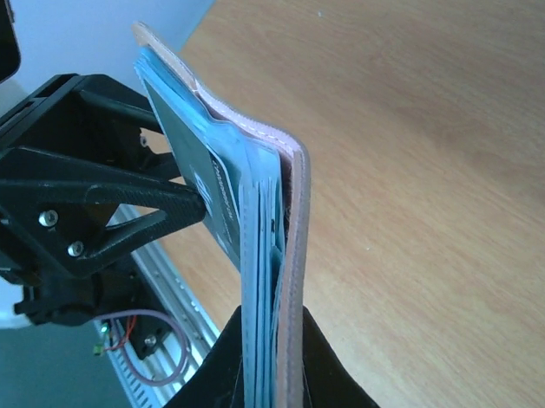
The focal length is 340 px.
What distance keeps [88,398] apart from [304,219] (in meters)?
0.586

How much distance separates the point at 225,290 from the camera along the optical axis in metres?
0.431

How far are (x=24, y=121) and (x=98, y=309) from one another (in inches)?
13.58

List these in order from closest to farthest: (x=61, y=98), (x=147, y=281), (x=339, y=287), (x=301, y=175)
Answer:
(x=301, y=175)
(x=61, y=98)
(x=339, y=287)
(x=147, y=281)

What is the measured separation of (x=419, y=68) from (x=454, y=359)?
29.6cm

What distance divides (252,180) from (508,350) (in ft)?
1.035

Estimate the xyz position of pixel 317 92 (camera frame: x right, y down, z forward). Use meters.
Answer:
(0.056, -0.140, 0.427)

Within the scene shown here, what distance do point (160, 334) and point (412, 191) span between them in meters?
0.365

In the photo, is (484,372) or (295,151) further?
(484,372)

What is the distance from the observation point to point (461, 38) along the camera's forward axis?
14.05 inches

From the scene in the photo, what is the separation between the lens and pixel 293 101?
1.448 feet

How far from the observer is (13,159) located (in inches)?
5.00

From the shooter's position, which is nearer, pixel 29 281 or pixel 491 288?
pixel 29 281

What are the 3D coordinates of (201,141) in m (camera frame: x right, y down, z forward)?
(-0.022, -0.019, 0.105)

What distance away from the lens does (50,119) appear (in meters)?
0.153

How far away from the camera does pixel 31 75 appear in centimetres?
52.6

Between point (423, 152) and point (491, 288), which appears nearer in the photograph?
point (491, 288)

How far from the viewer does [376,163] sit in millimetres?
374

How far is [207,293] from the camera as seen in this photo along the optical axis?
0.442m

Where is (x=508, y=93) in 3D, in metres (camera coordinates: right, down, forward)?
(0.227, -0.107, 0.325)

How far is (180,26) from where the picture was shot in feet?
2.052

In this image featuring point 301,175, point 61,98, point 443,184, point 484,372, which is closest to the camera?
point 301,175

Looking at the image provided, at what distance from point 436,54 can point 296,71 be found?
169mm
